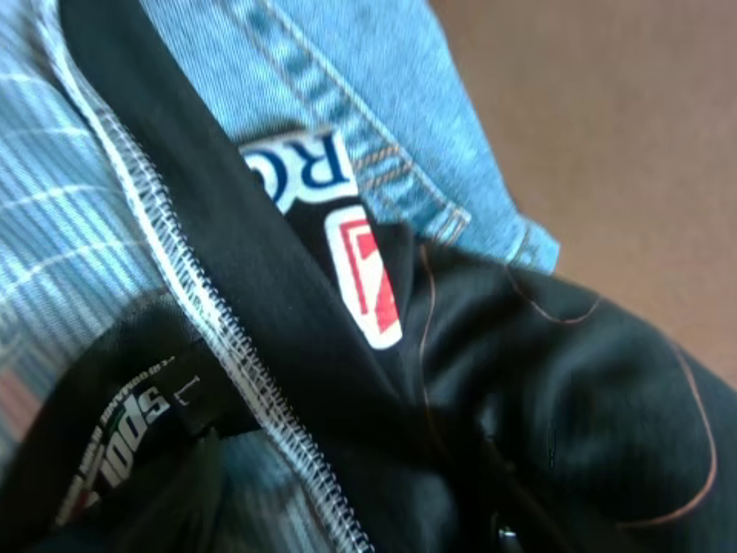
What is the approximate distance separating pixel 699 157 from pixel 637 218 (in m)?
0.037

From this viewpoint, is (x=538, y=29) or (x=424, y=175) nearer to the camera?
(x=424, y=175)

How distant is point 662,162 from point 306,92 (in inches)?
5.75

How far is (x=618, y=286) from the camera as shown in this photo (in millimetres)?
241

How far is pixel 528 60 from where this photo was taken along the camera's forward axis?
0.198m

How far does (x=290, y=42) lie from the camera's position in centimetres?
10.9

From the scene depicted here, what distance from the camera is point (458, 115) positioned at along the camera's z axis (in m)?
0.143

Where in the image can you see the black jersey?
(550, 386)

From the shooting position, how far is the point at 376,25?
122mm

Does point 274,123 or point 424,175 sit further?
point 424,175

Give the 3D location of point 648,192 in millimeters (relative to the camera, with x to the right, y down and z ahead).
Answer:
(111, -33, 201)

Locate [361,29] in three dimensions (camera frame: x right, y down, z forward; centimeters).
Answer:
(-0.2, -5.9, 11.9)

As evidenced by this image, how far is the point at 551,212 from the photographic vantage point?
23.9 centimetres

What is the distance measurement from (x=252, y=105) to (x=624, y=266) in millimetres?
192

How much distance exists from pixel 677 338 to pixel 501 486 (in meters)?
0.200

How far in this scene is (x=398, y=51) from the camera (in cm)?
12.6

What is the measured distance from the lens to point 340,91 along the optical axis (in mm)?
118

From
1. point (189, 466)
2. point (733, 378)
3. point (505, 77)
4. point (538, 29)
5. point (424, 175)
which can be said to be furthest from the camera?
point (733, 378)
